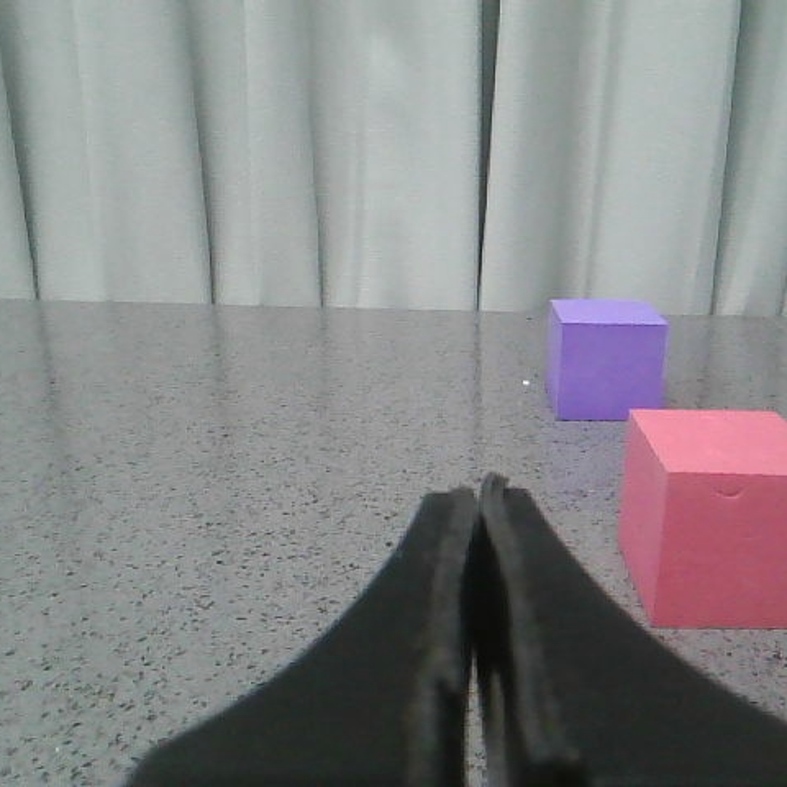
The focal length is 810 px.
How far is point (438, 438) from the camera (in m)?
0.447
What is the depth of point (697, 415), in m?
0.317
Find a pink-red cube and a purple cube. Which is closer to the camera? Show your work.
Pink-red cube: pixel (730, 495), depth ~ 27.2 cm
Purple cube: pixel (607, 345), depth ~ 46.3 cm
Depths: 27.2 < 46.3
Closer: pink-red cube
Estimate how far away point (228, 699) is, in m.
0.249
